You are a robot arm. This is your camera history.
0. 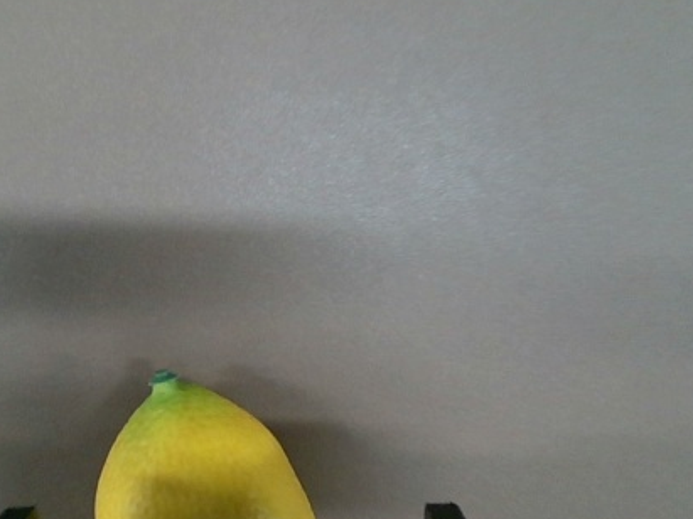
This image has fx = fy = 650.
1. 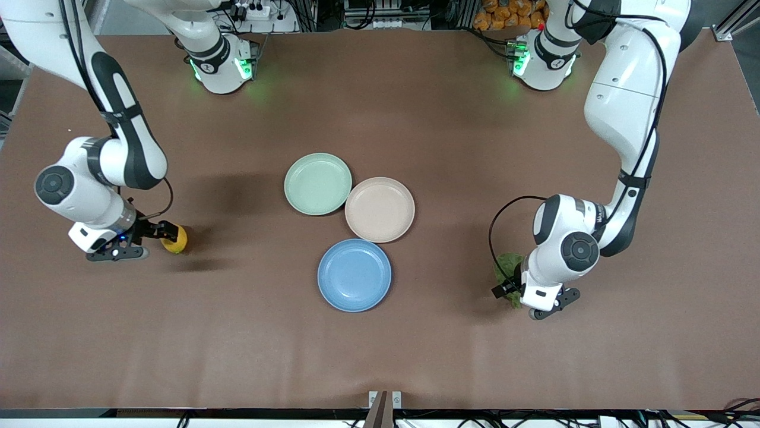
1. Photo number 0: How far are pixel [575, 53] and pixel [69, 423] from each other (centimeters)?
20.2 cm
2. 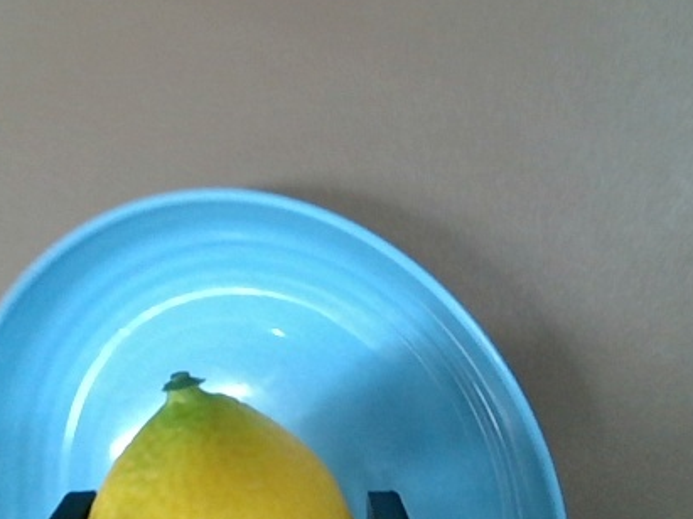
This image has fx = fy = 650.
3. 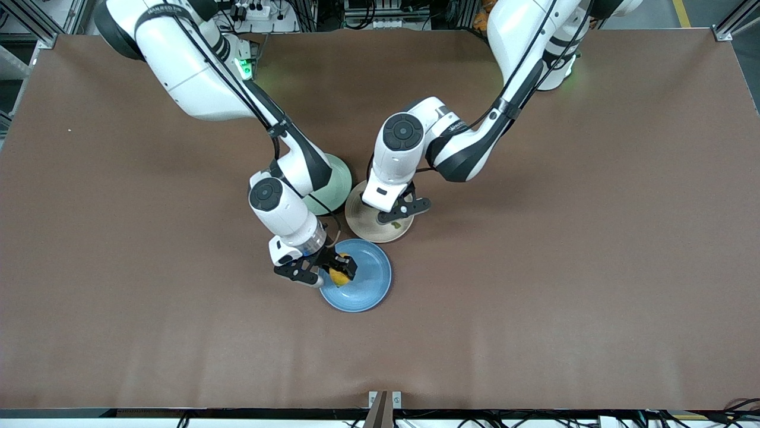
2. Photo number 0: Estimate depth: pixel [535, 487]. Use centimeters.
22.8 cm or so.
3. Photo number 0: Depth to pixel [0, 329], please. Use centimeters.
Roughly 19.9 cm.
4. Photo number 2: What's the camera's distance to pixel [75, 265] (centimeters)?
I'd estimate 18.6 cm.
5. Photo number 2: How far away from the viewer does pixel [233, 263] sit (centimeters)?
That's 19.0 cm.
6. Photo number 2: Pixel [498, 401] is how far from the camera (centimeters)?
I'd estimate 17.6 cm.
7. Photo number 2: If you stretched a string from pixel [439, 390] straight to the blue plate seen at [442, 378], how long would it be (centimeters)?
Somewhere around 0.4 cm.
